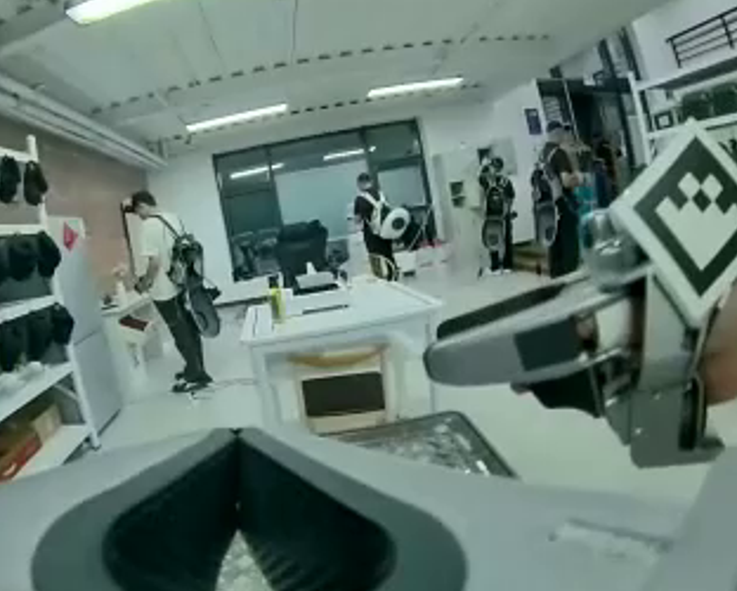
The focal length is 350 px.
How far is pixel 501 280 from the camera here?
4698 mm

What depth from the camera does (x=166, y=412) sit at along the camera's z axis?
218.0cm

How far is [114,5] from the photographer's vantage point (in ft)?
3.533

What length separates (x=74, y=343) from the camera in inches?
63.62

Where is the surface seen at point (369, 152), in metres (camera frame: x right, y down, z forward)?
(0.090, -1.866, 4.628)

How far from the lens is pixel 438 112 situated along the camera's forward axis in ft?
16.110

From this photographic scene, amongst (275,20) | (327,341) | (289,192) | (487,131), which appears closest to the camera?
(327,341)

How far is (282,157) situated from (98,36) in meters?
2.829

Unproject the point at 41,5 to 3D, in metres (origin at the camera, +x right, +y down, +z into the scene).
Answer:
(-1.745, -1.734, 1.064)

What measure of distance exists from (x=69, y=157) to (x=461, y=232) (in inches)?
199.30

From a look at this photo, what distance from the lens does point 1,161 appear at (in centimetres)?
100.1

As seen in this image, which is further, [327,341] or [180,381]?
[180,381]

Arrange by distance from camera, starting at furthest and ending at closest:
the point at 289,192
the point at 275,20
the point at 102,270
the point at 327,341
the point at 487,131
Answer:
the point at 487,131
the point at 289,192
the point at 102,270
the point at 275,20
the point at 327,341

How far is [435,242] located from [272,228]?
240.8cm

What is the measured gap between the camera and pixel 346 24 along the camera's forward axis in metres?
2.669

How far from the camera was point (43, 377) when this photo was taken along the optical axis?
133.2cm

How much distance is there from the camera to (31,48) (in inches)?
53.37

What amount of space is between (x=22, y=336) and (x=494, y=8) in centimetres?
439.5

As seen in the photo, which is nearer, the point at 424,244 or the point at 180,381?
the point at 180,381

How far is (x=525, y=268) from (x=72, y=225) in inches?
197.50

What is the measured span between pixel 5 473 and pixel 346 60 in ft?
14.215

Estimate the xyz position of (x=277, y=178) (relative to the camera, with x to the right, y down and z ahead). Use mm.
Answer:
(-1109, -1515, 4370)
